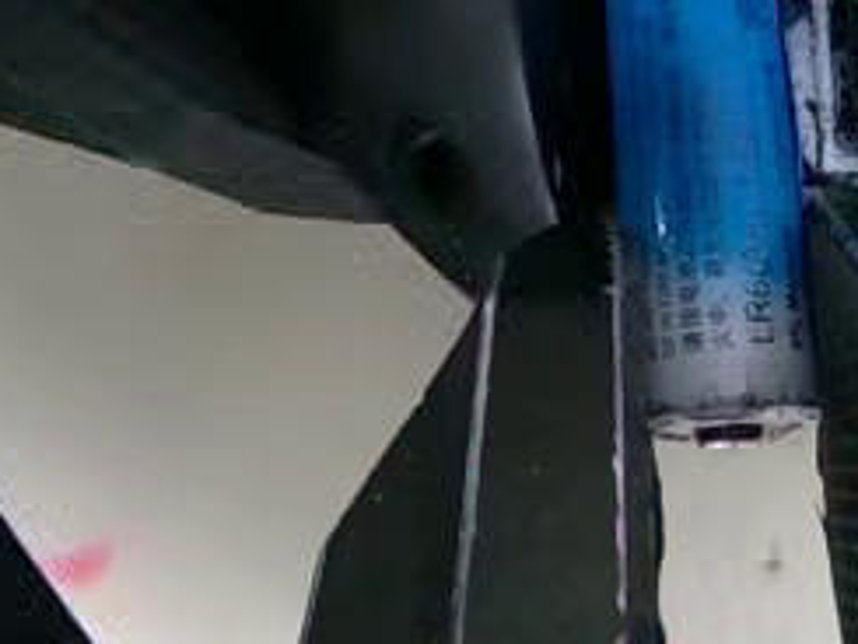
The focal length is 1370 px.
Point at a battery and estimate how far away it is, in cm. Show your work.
Position in the image: (698, 61)
Edge pixels: (618, 181), (799, 169)
Span in the image = sqrt((799 - 618)^2 + (181 - 169)^2) = 181 px
True span: about 1.3 cm
Distance = focal length * true span / span in the image = 1370 * 1.3 / 181 = 9.8 cm
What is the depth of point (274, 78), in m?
0.116
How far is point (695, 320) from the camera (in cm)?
9.3
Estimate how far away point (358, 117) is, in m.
0.112
